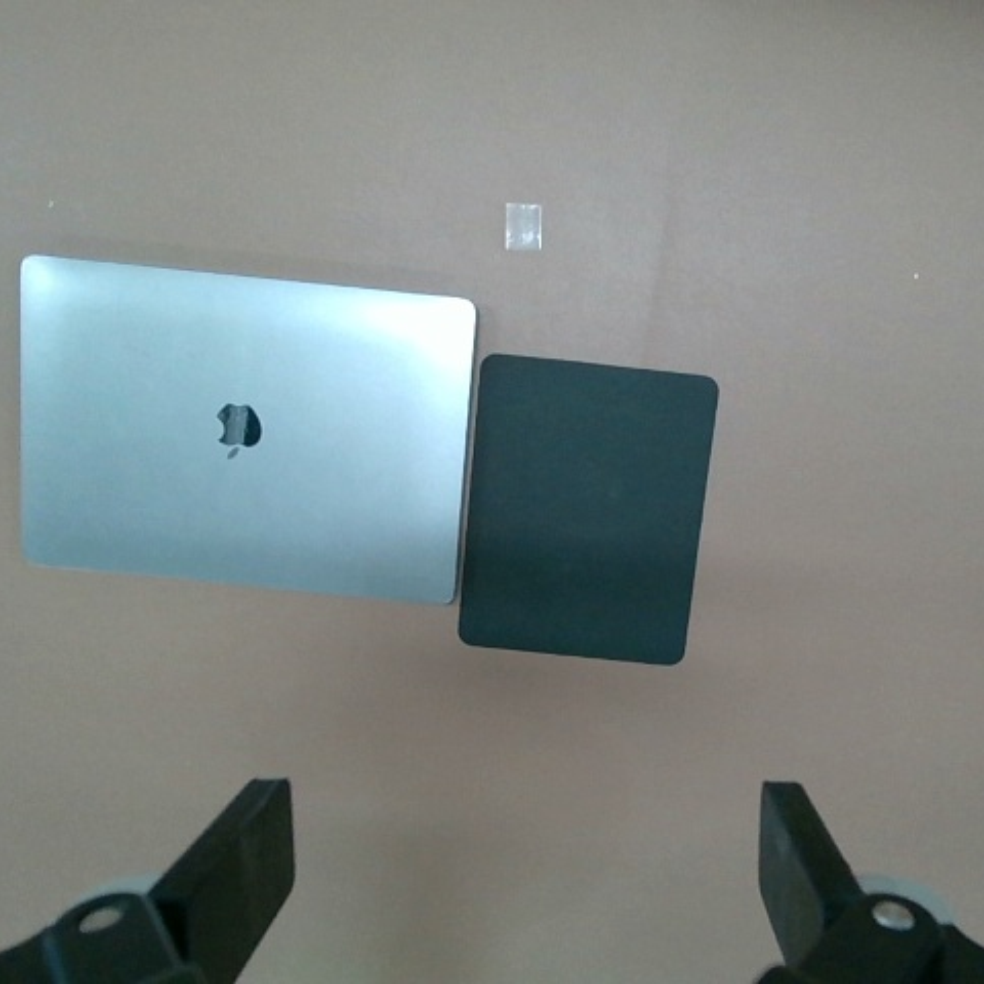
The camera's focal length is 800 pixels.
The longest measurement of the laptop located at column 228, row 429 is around 30.2 centimetres.
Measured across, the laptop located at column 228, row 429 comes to 20.9 centimetres.
